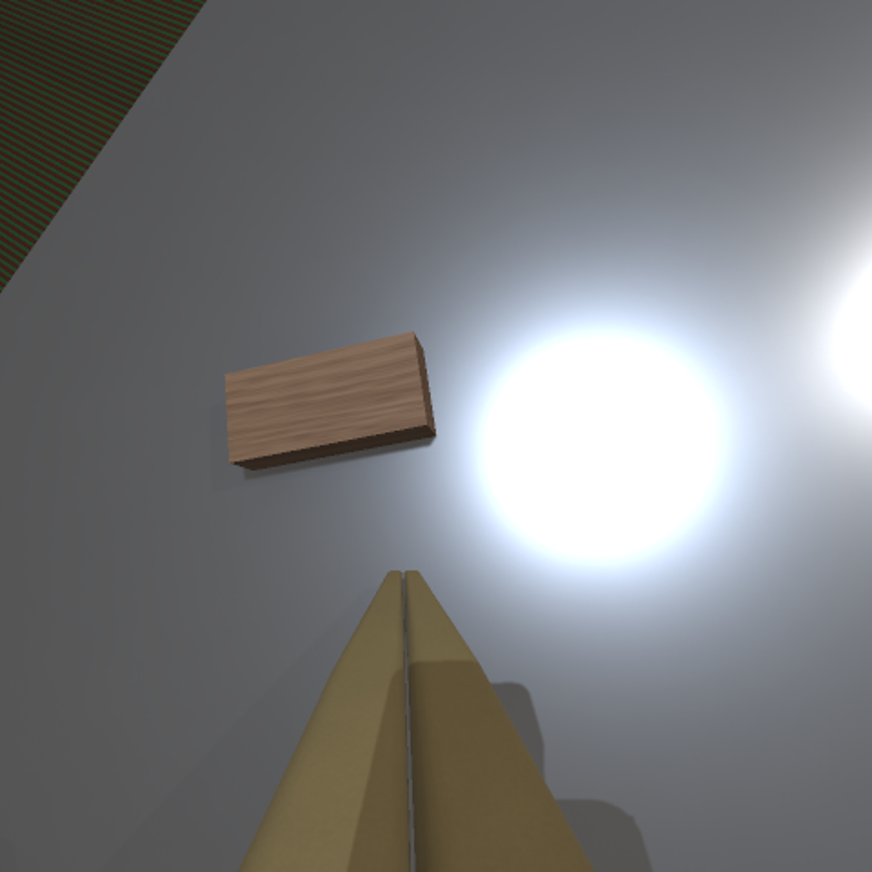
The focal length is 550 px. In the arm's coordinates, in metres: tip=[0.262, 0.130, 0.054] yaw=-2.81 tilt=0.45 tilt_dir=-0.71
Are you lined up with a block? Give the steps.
Block: pixel (329, 404)
Spot straight below the gripper: (408, 591)
Gap right in the image ≈ -0.020 m
Gap up in the image ≈ 0.061 m
Image right, in the arm's axes = (cos(yaw), sin(yaw)) = (cos(-2.81), sin(-2.81)) = (-0.946, -0.326)
Image up, in the arm's axes = (-sin(yaw), cos(yaw)) = (0.326, -0.946)
Move = gap right * image right + gap up * image up = -0.020 * (-0.946, -0.326) + 0.061 * (0.326, -0.946) = (0.039, -0.051) m
Target = tip + move = (0.262, 0.130) + (0.039, -0.051) = (0.301, 0.079) m
Distance to move = sqrt(0.039^2 + (-0.051)^2) = 0.064 m
Lined up (within 0.02 m)? 0.064 >= 0.02, so no
